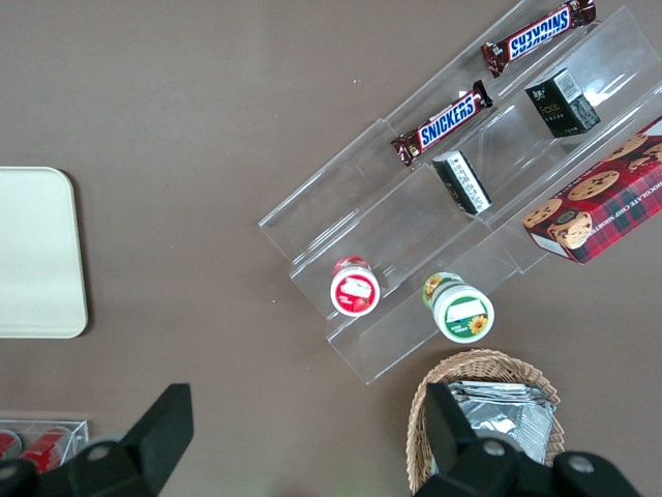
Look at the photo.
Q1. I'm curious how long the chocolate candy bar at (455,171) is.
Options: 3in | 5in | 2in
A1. 3in

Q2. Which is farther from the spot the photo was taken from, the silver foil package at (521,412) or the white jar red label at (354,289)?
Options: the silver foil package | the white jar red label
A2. the silver foil package

